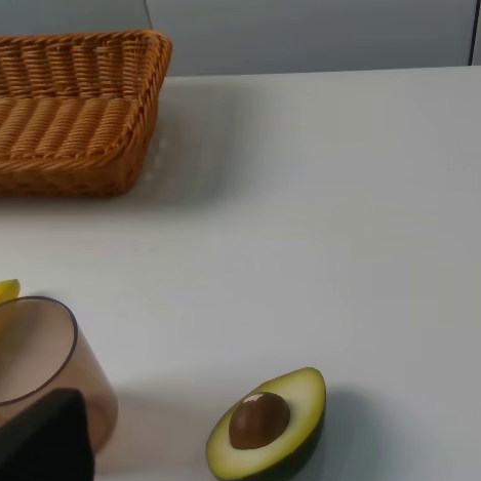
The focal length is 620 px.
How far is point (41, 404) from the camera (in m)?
0.108
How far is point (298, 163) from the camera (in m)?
0.568
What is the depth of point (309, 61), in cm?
75.6
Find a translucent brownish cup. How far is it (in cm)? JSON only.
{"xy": [38, 353], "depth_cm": 37.5}
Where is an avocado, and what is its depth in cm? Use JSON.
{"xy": [264, 440], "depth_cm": 34.8}
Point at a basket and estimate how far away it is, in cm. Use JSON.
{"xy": [68, 102], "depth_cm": 61.7}
